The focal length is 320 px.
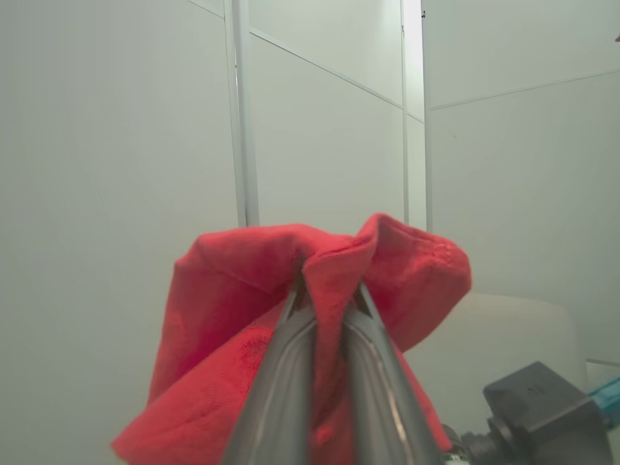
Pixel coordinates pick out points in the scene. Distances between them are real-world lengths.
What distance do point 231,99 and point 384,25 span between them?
3.137 feet

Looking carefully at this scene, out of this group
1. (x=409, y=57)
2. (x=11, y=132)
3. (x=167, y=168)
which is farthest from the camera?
(x=409, y=57)

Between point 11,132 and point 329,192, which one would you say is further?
point 329,192

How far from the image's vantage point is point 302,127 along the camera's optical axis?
103.4cm

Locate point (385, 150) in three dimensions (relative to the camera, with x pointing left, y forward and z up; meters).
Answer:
(-0.351, 1.469, 0.384)

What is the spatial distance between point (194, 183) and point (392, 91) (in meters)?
1.124

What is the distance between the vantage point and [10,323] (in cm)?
51.4

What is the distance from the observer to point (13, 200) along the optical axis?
521mm

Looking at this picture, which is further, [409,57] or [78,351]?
[409,57]

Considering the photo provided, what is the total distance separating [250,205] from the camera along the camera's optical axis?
35.85 inches

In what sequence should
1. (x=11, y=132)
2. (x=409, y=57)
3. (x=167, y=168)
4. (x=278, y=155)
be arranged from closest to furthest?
(x=11, y=132) < (x=167, y=168) < (x=278, y=155) < (x=409, y=57)

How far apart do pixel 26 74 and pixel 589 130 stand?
1.337 meters

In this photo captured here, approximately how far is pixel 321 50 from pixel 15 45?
0.828 m

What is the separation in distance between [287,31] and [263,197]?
19.78 inches

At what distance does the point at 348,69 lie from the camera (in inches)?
47.60

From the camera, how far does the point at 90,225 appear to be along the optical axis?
1.998 ft

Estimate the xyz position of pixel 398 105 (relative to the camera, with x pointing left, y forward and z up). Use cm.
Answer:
(-42.6, 151.9, 61.3)

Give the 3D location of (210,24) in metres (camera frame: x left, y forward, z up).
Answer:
(0.243, 0.797, 0.508)

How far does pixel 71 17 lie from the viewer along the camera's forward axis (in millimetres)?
573

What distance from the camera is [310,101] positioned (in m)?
1.052

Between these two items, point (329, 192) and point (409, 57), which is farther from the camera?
point (409, 57)

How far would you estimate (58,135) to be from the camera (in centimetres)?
56.9

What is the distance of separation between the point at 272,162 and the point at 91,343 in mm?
617
